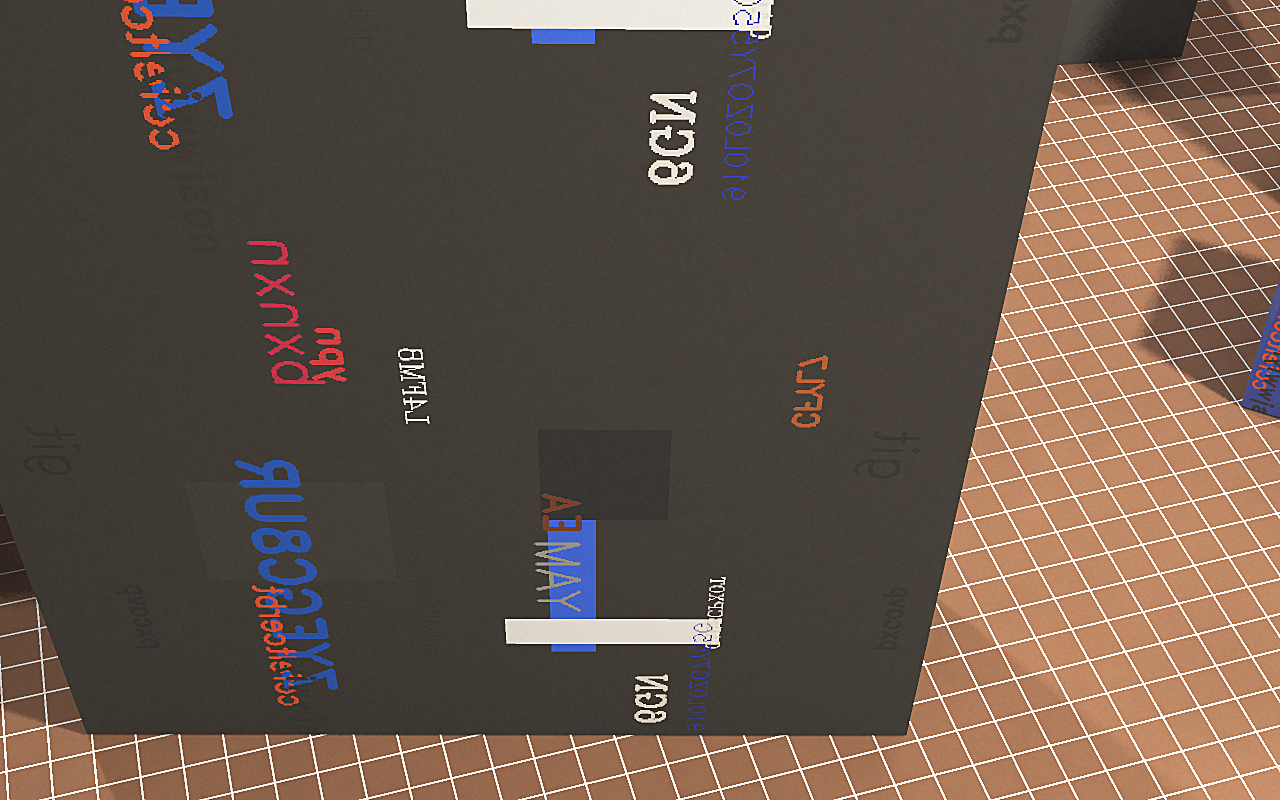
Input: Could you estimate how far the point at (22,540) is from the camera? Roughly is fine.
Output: Maybe 406 millimetres.
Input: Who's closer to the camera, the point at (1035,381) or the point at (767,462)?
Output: The point at (767,462), by the look of it.
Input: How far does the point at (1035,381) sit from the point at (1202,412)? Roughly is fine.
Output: I get 50 millimetres.
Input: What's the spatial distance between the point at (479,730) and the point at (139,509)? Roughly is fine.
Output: roughly 113 millimetres
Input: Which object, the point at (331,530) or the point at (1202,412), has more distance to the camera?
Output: I'd go with the point at (1202,412).
